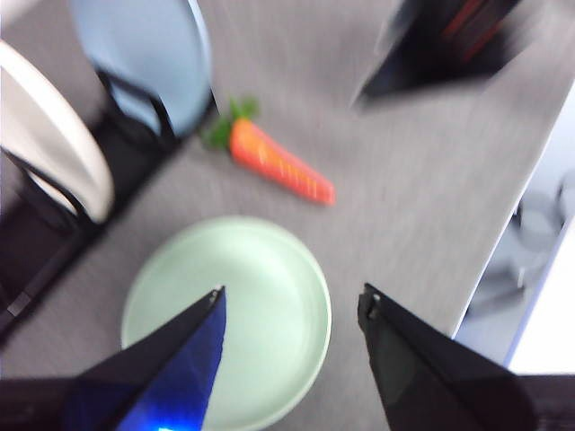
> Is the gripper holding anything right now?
No, its fingers are open with nothing held between them.
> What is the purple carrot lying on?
The carrot is orange, not purple, and it is lying on a grey surface.
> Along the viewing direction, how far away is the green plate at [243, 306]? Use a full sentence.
The distance between the lens and the green plate at [243, 306] is 40.2 cm.
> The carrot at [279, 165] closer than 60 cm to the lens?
yes
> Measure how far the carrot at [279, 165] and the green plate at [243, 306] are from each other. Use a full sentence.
From the carrot at [279, 165] to the green plate at [243, 306] it is 15.3 cm.
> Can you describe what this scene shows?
A grey surface is seen from above, with several plates and a toy-like vegetable on it. Some of the plates stand upright in a black rack, while another lies flat near the gripper's dark fingers. A blurry dark object is near the top, and a pale area runs along the right side.
